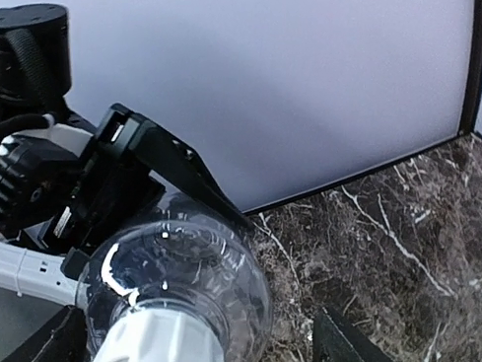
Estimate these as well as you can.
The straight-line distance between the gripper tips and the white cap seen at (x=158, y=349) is 3.4 cm.
